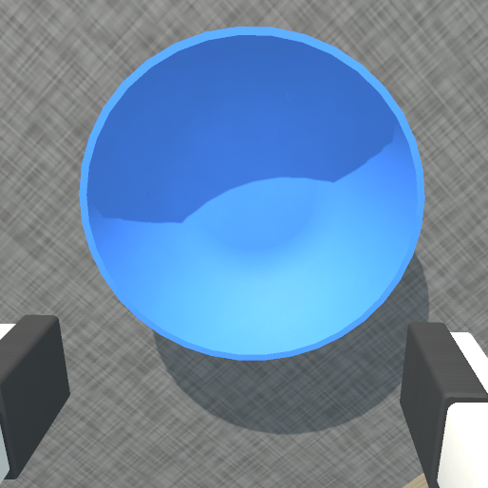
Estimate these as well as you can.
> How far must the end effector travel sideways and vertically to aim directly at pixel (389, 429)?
7.6 cm to the right and 14.5 cm down, roughly.
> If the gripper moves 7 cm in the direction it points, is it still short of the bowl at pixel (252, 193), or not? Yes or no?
Yes.
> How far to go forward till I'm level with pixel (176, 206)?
Looks like 13.8 cm.
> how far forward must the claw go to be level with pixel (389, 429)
Approx. 14.5 cm.
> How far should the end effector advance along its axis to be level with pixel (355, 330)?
Approx. 14.5 cm.
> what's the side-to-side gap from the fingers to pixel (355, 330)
Close to 5.2 cm to the right.
